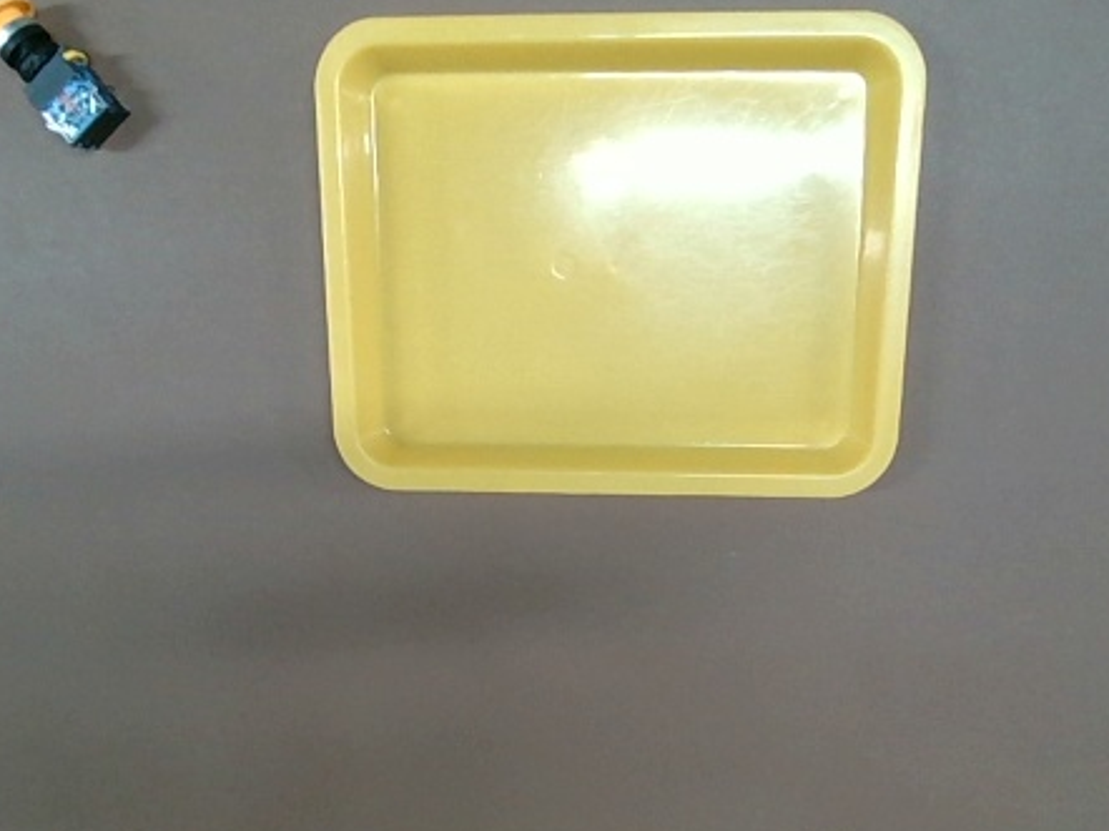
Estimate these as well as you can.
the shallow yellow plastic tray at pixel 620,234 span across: 0.330 m.
